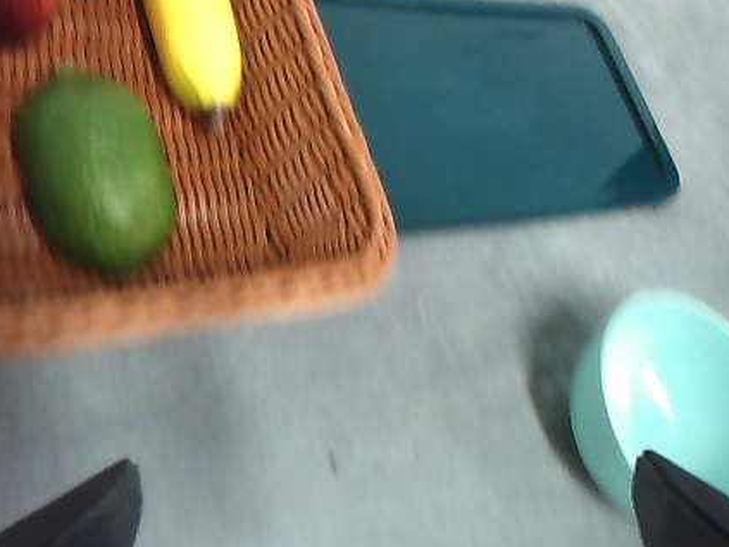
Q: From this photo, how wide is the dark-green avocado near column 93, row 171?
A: 53 mm.
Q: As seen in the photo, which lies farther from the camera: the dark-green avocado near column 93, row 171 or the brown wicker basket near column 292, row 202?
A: The brown wicker basket.
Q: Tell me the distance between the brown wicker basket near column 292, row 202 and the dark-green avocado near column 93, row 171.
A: 98 mm.
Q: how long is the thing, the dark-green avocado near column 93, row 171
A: 84 mm.
